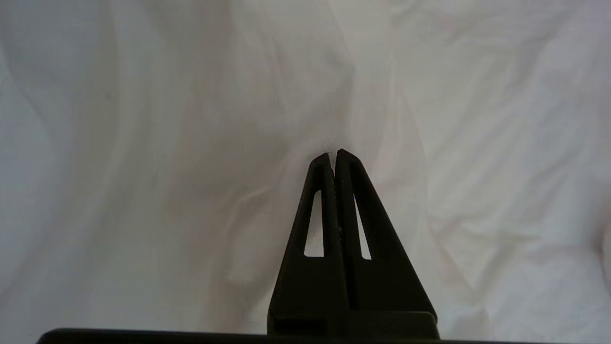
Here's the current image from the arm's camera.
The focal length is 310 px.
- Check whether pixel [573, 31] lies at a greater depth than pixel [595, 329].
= yes
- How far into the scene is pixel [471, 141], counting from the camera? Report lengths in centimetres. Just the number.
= 37.1
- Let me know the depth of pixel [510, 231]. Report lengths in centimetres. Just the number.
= 36.5
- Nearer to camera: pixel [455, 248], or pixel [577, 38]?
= pixel [455, 248]
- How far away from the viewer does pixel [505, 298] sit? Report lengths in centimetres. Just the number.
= 33.3
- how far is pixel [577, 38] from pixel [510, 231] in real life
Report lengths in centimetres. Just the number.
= 45.0
